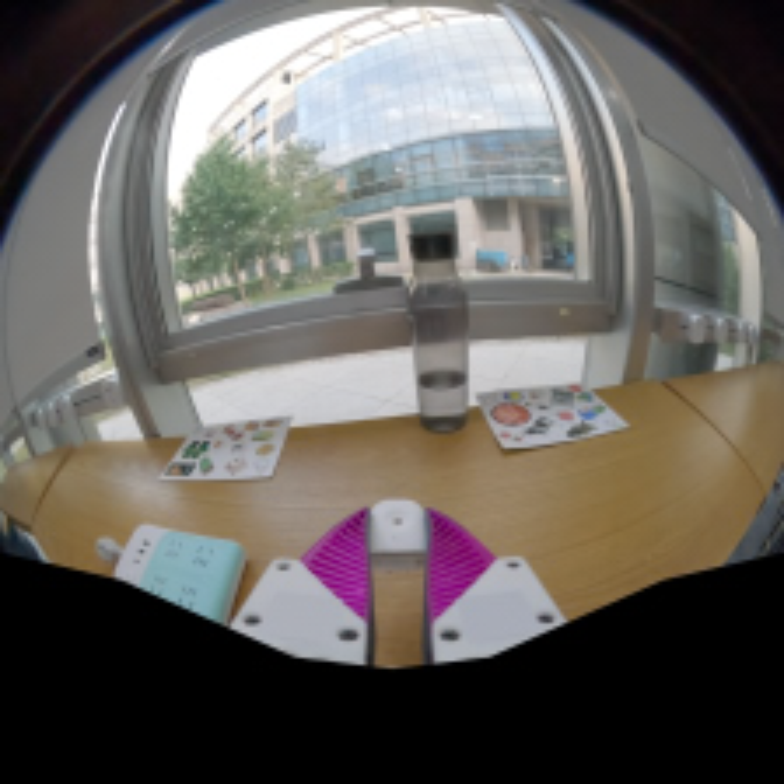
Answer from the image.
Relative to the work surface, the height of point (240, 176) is 17.0 in.
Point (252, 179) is 16.4 in above the work surface.
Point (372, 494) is 0.0 in above the work surface.
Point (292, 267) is 9.1 in above the work surface.
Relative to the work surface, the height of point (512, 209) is 11.8 in.
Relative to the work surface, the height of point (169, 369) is 4.5 in.
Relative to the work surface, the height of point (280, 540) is 0.0 in.
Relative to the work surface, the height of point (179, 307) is 8.6 in.
